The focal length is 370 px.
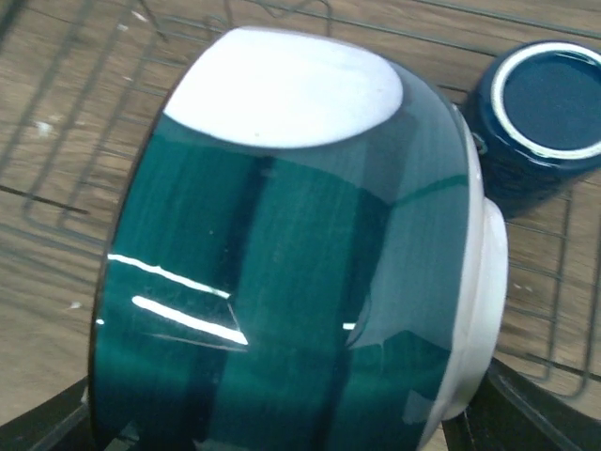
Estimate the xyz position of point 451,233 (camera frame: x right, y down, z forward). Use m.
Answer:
(0.025, 0.001, 0.059)

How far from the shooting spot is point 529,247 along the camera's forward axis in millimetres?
283

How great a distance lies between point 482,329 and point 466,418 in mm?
29

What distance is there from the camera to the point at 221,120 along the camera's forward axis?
6.1 cm

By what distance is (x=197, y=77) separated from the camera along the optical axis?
0.210 feet

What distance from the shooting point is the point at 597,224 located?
11.26 inches

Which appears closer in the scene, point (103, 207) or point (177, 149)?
point (177, 149)

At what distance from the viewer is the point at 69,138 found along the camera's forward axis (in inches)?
12.64

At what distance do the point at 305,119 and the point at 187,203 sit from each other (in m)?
0.023

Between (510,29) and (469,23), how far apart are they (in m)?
0.038

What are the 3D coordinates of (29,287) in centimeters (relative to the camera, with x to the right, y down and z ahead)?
(-21.4, 5.0, 28.8)

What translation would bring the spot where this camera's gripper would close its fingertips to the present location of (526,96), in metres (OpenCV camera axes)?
(0.124, -0.106, 0.105)

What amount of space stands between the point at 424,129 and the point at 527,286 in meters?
0.270

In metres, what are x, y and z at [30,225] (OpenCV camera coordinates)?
(-0.223, 0.000, 0.301)

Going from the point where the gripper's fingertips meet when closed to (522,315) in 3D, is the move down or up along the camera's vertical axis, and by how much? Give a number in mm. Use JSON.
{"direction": "down", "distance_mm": 33}

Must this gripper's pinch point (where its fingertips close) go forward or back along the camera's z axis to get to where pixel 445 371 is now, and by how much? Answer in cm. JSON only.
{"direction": "back", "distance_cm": 3.9}

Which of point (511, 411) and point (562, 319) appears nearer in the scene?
point (511, 411)

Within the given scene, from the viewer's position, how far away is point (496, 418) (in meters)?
0.065

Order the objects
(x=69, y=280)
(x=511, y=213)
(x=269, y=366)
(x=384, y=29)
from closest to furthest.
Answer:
1. (x=269, y=366)
2. (x=511, y=213)
3. (x=69, y=280)
4. (x=384, y=29)

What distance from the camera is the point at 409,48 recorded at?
1.094 ft

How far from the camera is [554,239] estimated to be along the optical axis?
0.284 m

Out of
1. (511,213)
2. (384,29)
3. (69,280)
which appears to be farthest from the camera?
(384,29)

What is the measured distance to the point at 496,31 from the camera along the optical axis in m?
0.335

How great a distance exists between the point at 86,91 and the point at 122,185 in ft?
0.338

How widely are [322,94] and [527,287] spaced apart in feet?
0.924

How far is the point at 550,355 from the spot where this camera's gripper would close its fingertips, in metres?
0.254
